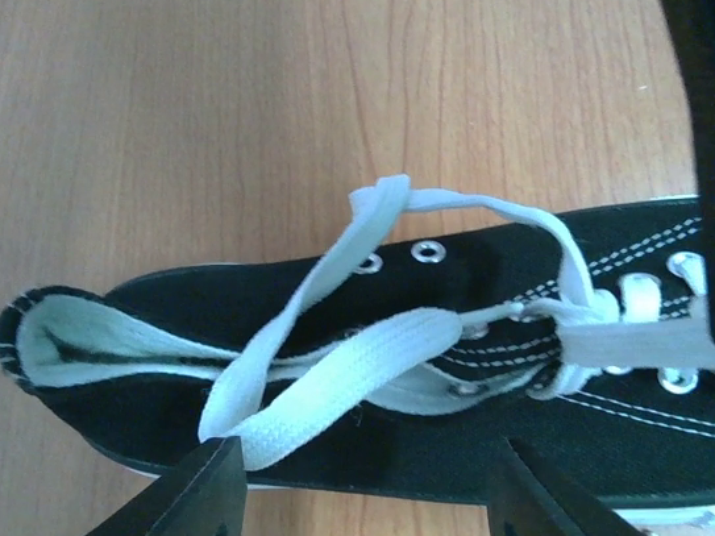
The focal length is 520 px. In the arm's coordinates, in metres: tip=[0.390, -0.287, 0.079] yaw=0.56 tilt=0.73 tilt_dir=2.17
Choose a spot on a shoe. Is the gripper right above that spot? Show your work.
Shoe: at (370, 369)
Spot straight below the gripper: (373, 463)
Offset right in the picture ≈ 0.001 m
Offset up in the picture ≈ 0.018 m
Picture right, in the arm's axes = (cos(yaw), sin(yaw)) = (cos(0.56), sin(0.56)) = (0.847, 0.531)
Picture up, in the arm's axes = (-sin(yaw), cos(yaw)) = (-0.531, 0.847)
Move = offset right * picture right + offset up * picture up = 0.001 * (0.847, 0.531) + 0.018 * (-0.531, 0.847) = (-0.009, 0.016) m
Goal = tip + move = (0.390, -0.287) + (-0.009, 0.016) = (0.381, -0.271) m
Length of the move = sqrt((-0.009)^2 + 0.016^2) = 0.018 m
Lined up (within 0.02 m)? 0.018 < 0.02, so yes
